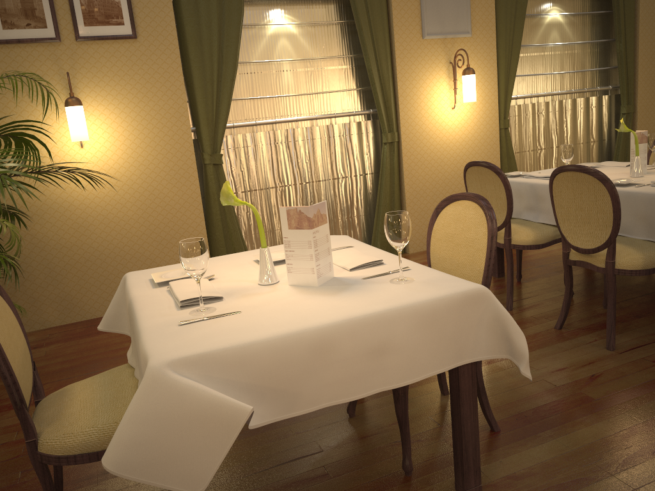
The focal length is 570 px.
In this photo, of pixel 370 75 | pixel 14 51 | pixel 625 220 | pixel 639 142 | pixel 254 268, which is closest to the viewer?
pixel 254 268

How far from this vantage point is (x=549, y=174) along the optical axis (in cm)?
410

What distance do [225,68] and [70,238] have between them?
5.73ft

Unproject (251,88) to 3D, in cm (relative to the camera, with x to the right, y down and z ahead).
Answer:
(-64, -131, 473)

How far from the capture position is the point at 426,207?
5.31 metres

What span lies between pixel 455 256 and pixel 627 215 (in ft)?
4.61

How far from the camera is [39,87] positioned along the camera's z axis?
3.94 m

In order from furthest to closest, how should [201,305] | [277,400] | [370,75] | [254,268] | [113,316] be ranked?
[370,75] > [113,316] > [254,268] > [201,305] > [277,400]

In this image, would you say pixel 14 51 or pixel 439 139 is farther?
pixel 439 139

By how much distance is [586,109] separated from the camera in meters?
6.11

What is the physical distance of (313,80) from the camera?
194 inches

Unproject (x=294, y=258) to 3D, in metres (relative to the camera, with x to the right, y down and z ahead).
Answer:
(-0.11, 0.04, 1.92)

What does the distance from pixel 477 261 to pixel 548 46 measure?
14.9 ft

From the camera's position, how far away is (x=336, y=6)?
4900 mm

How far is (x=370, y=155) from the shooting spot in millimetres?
5204

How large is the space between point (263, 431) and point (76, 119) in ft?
8.28

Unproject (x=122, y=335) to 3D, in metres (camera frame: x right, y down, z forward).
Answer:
(-1.41, 0.62, 3.89)

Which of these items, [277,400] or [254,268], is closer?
[277,400]

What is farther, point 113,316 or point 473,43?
point 473,43

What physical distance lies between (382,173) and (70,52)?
8.77 ft

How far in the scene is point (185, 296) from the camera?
1838 mm

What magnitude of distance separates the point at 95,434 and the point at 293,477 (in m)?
0.78

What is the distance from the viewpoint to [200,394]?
137cm
